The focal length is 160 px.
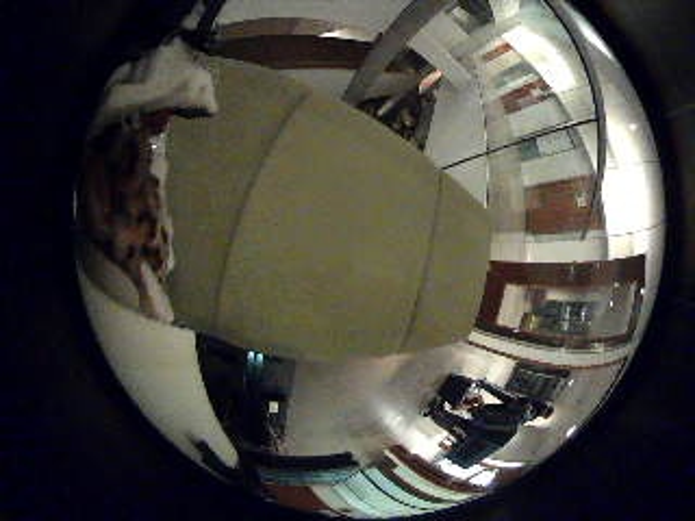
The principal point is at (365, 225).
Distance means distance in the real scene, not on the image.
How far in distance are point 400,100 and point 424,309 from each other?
5.787 m

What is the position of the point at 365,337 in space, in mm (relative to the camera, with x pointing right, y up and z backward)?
(-8, -337, -414)

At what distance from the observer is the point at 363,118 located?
461 mm

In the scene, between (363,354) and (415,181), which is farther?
(415,181)

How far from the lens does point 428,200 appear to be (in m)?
0.568

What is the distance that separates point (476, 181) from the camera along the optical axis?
83.75 inches

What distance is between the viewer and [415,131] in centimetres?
424.4

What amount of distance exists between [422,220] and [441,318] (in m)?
0.422

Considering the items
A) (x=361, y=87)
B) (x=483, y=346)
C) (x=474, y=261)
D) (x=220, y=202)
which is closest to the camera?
(x=220, y=202)

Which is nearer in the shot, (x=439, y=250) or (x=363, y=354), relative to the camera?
(x=363, y=354)

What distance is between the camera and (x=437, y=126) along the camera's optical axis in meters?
3.507

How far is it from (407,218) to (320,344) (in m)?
0.444

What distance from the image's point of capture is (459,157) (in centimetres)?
260.5

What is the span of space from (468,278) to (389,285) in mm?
476

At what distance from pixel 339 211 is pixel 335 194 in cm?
4.5

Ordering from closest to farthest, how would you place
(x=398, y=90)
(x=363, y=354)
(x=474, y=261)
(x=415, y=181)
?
1. (x=363, y=354)
2. (x=415, y=181)
3. (x=474, y=261)
4. (x=398, y=90)

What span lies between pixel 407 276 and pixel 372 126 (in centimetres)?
49.0

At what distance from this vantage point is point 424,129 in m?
3.998

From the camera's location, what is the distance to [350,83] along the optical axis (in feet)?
11.541

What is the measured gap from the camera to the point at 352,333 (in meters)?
0.397

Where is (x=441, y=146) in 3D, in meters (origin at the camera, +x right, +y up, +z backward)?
(1.568, 1.624, -3.117)

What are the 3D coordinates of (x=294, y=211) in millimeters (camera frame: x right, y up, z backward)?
(-170, 25, -353)

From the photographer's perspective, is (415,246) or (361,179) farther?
(415,246)
